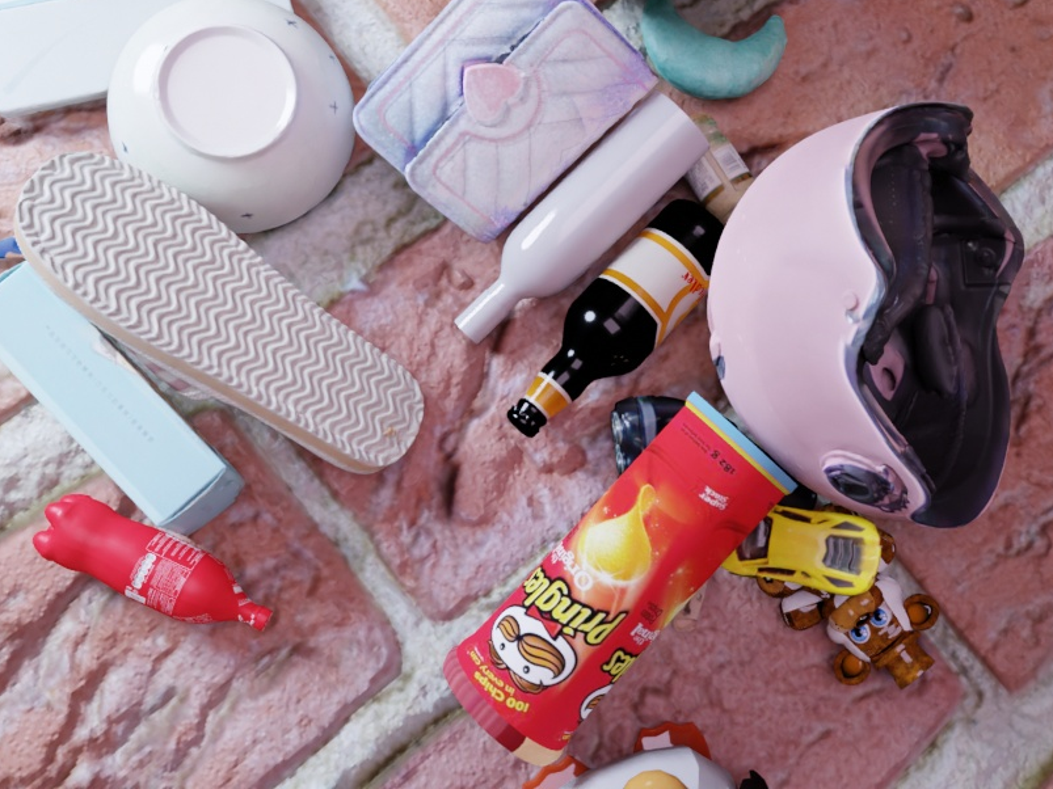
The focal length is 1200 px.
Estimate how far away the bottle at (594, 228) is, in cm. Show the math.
Edges: (686, 114), (464, 335)
Actual span ≈ 20.1 cm
Span in pixels = √((686 − 464)² + (335 − 114)²) = 313 px
Depth = focal length × actual span ÷ span in pixels = 1200 × 20.1 ÷ 313 = 77.1 cm
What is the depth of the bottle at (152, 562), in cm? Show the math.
Edges: (44, 514), (270, 620)
Actual span ≈ 14.6 cm
Span in pixels = √((270 − 44)² + (620 − 514)²) = 250 px
Depth = focal length × actual span ÷ span in pixels = 1200 × 14.6 ÷ 250 = 70.1 cm
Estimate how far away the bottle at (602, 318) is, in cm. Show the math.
Edges: (715, 217), (513, 426)
Actual span ≈ 18.6 cm
Span in pixels = √((715 − 513)² + (426 − 217)²) = 291 px
Depth = focal length × actual span ÷ span in pixels = 1200 × 18.6 ÷ 291 = 76.7 cm
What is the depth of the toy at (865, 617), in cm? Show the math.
Edges: (775, 510), (924, 671)
Actual span ≈ 13.6 cm
Span in pixels = √((924 − 775)² + (671 − 510)²) = 219 px
Depth = focal length × actual span ÷ span in pixels = 1200 × 13.6 ÷ 219 = 74.5 cm
